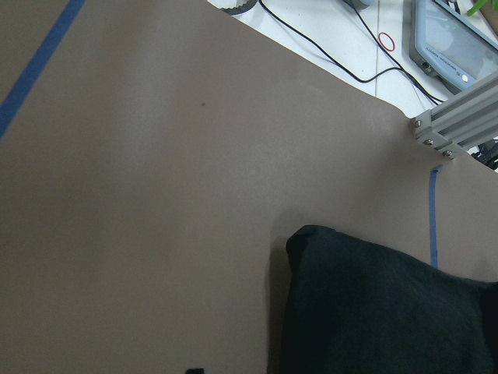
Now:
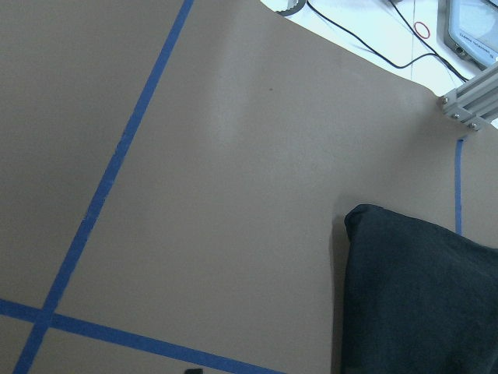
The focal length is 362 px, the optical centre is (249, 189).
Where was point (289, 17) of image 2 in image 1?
[237, 16]
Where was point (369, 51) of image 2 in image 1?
[329, 61]
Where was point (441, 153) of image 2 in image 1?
[414, 186]
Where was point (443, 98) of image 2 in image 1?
[415, 121]
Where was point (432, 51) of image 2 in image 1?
[397, 65]
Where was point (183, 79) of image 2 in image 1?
[73, 87]
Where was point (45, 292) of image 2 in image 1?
out of view
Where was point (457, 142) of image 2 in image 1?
[431, 173]
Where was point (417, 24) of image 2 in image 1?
[381, 35]
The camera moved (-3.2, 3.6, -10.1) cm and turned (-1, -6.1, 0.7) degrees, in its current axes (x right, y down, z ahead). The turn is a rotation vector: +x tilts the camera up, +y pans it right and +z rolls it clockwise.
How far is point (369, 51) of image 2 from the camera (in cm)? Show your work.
Match in image 1: (329, 61)
Lens distortion: small
Corrected for the turn = (329, 61) rotated by (1, 6.1, -0.7) degrees = (370, 49)
Shift in y = 49 - 51 = -2 px, too small to triangulate
Depth ~ 66.5 cm
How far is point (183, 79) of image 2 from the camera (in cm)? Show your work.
Match in image 1: (73, 87)
Lens distortion: small
Corrected for the turn = (73, 87) rotated by (1, 6.1, -0.7) degrees = (117, 87)
Shift in x = 117 - 183 = -66 px
Pixels from centre = 117 - 249 = -132 px
Depth = (focal length * move right - pixels from centre * move ahead) / shift = (362 * (-3.2) - (-132) * (-10.1)) / (-66) = (-1158.4 - 1333.2) / (-66) = -2491.6 / (-66) = 37.8 cm
